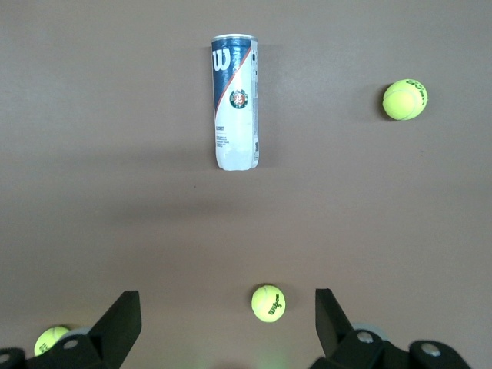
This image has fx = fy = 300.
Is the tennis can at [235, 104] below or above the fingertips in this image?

above

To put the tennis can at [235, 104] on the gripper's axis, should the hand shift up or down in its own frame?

up

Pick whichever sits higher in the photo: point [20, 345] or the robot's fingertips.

the robot's fingertips

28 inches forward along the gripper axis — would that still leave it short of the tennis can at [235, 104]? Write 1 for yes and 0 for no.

0

